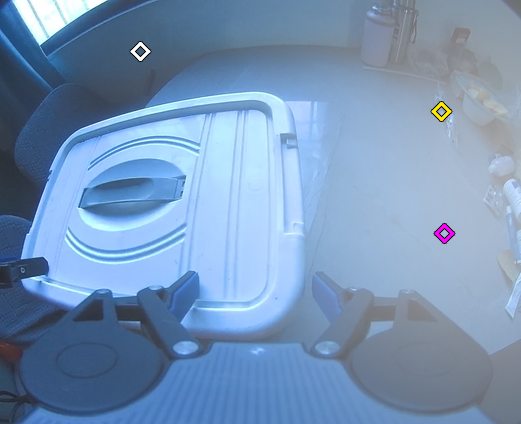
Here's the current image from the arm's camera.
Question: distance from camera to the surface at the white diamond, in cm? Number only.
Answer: 60.7

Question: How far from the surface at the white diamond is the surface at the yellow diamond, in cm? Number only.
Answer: 91.8

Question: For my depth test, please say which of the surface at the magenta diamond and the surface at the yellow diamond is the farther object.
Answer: surface at the yellow diamond

